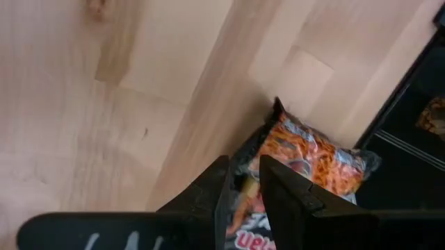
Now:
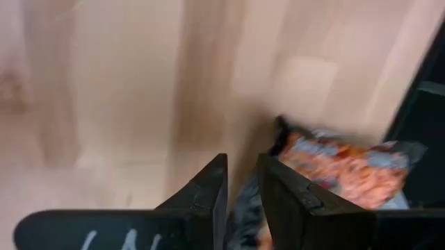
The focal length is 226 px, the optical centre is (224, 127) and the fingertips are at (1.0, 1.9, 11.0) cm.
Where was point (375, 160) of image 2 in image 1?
[342, 157]
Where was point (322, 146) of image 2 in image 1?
[303, 132]
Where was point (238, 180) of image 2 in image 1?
[231, 145]
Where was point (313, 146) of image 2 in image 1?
[295, 129]
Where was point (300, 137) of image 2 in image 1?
[287, 118]
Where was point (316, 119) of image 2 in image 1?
[305, 116]
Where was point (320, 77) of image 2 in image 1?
[318, 78]
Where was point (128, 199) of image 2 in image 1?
[146, 131]
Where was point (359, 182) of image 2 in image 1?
[327, 171]
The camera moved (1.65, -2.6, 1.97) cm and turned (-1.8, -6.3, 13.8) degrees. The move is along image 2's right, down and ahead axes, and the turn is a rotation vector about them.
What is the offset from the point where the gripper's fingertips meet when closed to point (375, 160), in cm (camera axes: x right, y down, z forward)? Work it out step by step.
In image 1: (342, 157)
Lens distortion: small
Corrected for the turn = (342, 157) rotated by (1.8, 6.3, -13.8) degrees = (378, 118)
Parallax in y = 118 - 160 = -42 px
Pixels from centre = 118 - 127 = -9 px
Depth = (focal length * move down - pixels from centre * move ahead) / parallax = (226 * (-2.6) - (-9) * 1.97) / (-42) = (-587.6 - (-17.73)) / (-42) = -569.87 / (-42) = 13.6 cm
Right of the camera = (x - centre x) * depth / focal length = (375 - 224) * 13.6 / 226 = 9.1 cm
Down from the camera = (y - centre y) * depth / focal length = (160 - 127) * 13.6 / 226 = 2.0 cm
From the fingertips = (right, down, depth) - fingertips = (9.1, 2.0, 13.6) - (1.0, 1.9, 11.0) = (8.1, 0.1, 2.6) cm
Between the fingers? no
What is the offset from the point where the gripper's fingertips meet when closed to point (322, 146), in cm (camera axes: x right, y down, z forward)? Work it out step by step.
In image 1: (303, 132)
Lens distortion: small
Corrected for the turn = (303, 132) rotated by (1.8, 6.3, -13.8) degrees = (330, 102)
Parallax in y = 102 - 146 = -44 px
Pixels from centre = 102 - 127 = -25 px
Depth = (focal length * move down - pixels from centre * move ahead) / parallax = (226 * (-2.6) - (-25) * 1.97) / (-44) = (-587.6 - (-49.25)) / (-44) = -538.35 / (-44) = 12.2 cm
Right of the camera = (x - centre x) * depth / focal length = (322 - 224) * 12.2 / 226 = 5.3 cm
Down from the camera = (y - centre y) * depth / focal length = (146 - 127) * 12.2 / 226 = 1.0 cm
From the fingertips = (right, down, depth) - fingertips = (5.3, 1.0, 12.2) - (1.0, 1.9, 11.0) = (4.3, -0.9, 1.2) cm
Between the fingers? maybe
